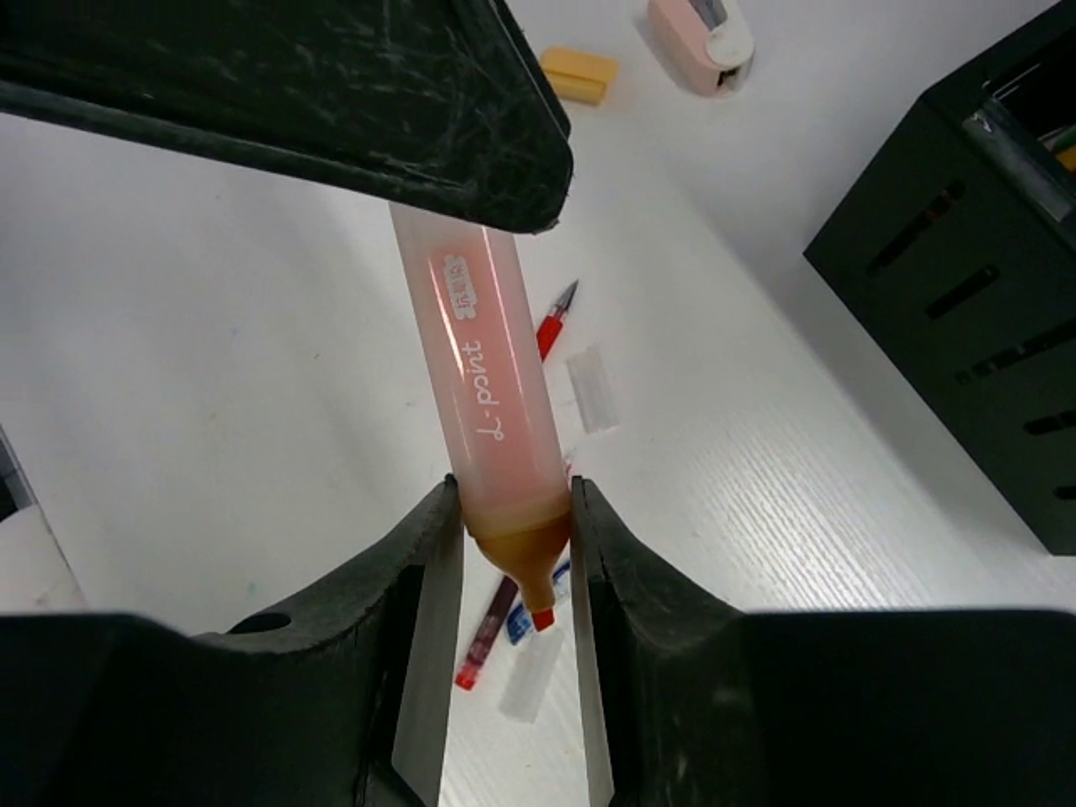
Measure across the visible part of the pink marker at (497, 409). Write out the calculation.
Actual span ≈ 2.3 cm
Opposite edges: (442, 423), (547, 398)
Span in the image = sqrt((547 - 442)^2 + (423 - 398)^2) = 108 px
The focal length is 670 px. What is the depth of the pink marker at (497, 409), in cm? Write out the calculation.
Distance = focal length * actual span / span in the image = 670 * 2.3 / 108 = 14.3 cm
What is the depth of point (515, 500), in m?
0.137
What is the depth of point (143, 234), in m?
0.371
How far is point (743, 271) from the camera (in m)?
0.347
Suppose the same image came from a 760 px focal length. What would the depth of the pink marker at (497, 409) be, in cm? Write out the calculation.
Distance = focal length * actual span / span in the image = 760 * 2.3 / 108 = 16.2 cm
